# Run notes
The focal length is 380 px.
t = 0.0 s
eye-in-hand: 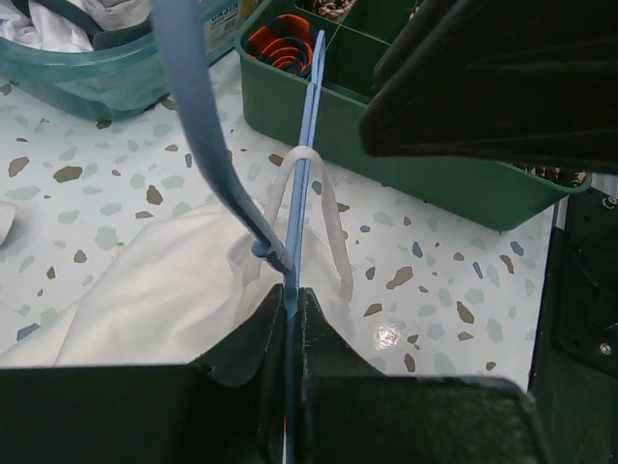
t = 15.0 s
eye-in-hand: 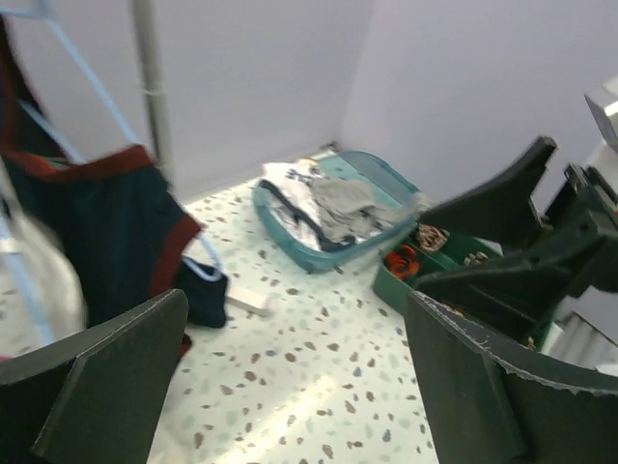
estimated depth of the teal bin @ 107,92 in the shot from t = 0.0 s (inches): 11.8
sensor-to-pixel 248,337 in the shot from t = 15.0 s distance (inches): 24.5
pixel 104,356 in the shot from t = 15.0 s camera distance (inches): 3.5
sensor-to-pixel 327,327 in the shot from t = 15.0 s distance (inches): 26.2
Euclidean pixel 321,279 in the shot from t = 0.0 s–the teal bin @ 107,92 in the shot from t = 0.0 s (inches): 8.9
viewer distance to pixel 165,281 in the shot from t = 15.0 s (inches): 13.1
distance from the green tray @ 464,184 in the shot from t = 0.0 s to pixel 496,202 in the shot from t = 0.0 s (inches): 1.3
